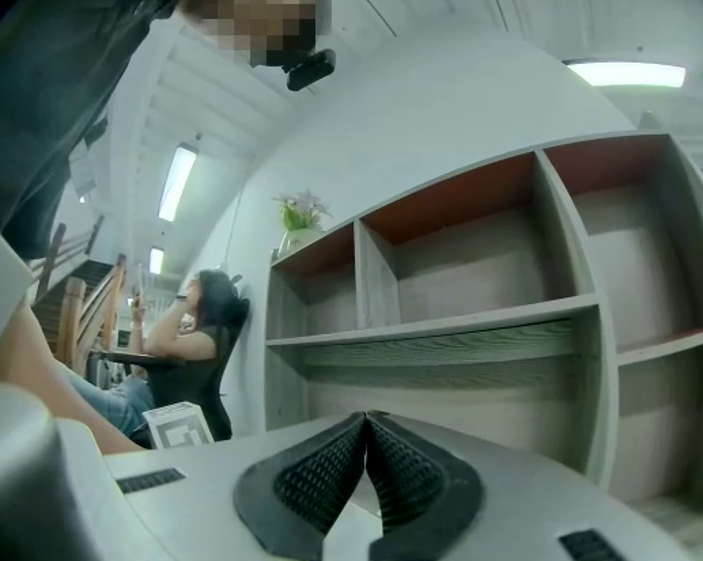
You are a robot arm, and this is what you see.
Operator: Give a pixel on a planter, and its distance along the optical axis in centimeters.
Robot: [298, 212], 53.7cm
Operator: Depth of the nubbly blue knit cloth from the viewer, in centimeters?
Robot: Not in this picture.
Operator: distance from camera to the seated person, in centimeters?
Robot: 69.4
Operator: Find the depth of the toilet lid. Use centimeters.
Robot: No toilet lid in this image.
